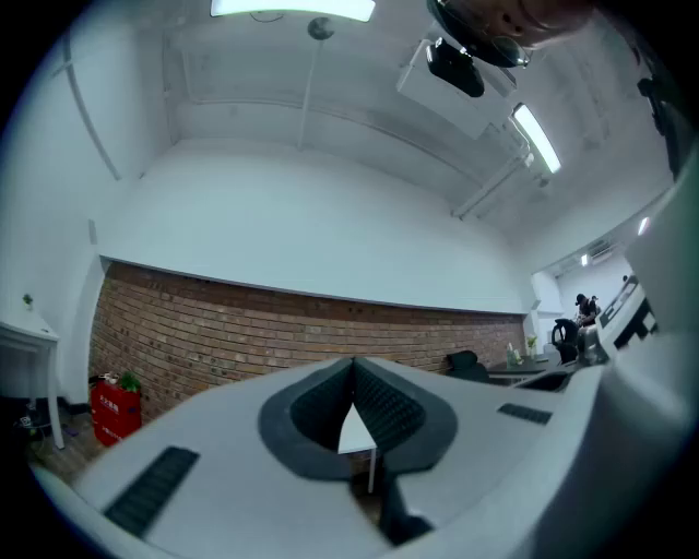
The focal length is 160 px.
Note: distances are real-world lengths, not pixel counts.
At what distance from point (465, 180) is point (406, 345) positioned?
2.299m

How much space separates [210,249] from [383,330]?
1.364 m

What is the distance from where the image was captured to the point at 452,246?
67.10 inches

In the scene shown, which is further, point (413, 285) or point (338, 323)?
point (413, 285)

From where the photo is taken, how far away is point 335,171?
1.531 metres

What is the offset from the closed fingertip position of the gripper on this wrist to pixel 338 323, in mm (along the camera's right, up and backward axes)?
(-97, -265, -1024)

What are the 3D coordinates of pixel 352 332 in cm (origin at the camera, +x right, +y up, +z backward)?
(1.1, -38.5, -114.1)

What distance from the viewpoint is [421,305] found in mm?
1251

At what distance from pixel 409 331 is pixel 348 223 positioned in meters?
1.023

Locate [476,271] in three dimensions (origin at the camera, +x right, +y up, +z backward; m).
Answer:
(1.527, 0.088, -1.716)

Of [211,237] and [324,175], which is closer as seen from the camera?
[211,237]

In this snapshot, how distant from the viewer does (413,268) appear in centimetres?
136.8

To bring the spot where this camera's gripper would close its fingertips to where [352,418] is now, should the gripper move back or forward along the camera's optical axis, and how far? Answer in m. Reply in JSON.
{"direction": "forward", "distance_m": 0.522}

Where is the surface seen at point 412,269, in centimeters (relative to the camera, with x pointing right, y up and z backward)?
(52.8, 8.1, -136.2)

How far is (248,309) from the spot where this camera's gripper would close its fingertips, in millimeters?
1115

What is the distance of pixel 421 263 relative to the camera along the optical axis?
142.2 centimetres

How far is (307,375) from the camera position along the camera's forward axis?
0.081 metres

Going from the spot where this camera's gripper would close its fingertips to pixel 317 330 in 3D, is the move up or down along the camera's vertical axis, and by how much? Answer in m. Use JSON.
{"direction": "down", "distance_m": 0.297}

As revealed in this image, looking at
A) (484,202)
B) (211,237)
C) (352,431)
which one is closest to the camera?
(352,431)

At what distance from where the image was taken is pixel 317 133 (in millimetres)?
1415

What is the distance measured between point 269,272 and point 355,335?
72.5 centimetres

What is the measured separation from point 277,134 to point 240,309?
1826mm

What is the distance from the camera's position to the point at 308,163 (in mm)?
1466

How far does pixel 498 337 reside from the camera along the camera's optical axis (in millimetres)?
1642

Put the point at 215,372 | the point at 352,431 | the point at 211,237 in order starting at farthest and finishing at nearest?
the point at 211,237 > the point at 215,372 > the point at 352,431

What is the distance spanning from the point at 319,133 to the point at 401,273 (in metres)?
1.690

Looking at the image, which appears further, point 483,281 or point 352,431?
point 483,281
